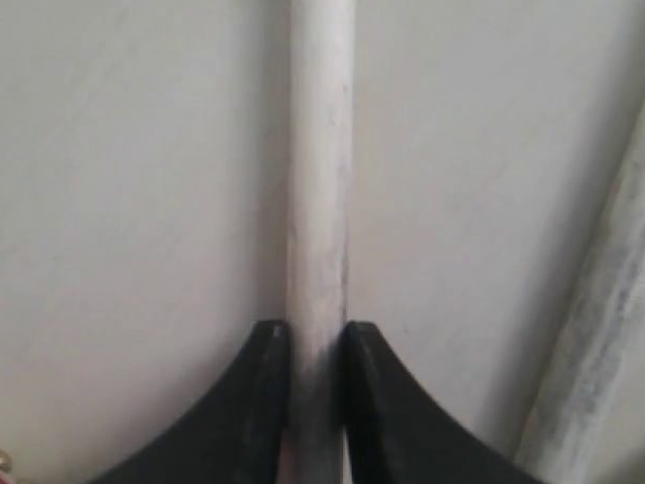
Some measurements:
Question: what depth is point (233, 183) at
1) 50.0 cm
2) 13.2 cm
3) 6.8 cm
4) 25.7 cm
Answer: 2

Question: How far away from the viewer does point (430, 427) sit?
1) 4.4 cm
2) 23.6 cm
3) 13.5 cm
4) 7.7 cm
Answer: 4

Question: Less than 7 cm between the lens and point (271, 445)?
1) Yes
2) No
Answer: 2

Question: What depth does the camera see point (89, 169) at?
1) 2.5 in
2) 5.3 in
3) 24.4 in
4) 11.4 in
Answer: 2

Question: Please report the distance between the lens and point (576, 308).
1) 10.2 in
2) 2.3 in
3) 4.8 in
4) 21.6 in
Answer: 3

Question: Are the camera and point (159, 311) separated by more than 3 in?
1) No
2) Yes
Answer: 2

